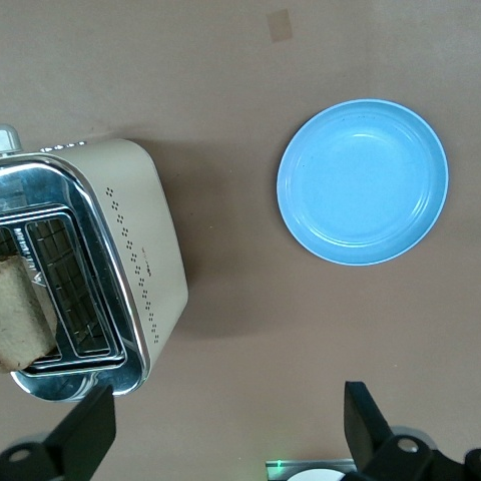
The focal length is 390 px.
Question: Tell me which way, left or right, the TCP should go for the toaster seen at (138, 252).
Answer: The answer is left.

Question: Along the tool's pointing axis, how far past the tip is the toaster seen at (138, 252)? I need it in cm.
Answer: 22.9 centimetres ahead.

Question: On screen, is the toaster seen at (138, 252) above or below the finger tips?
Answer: In the 2D image, the toaster seen at (138, 252) is above the finger tips.

